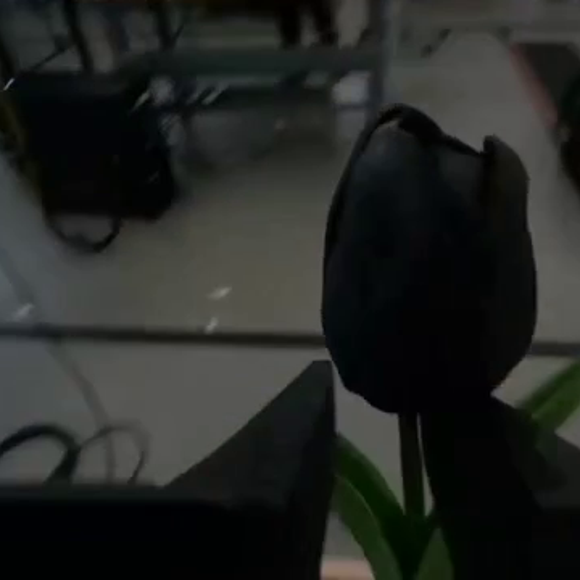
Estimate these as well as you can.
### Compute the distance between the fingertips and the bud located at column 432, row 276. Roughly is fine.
35 millimeters

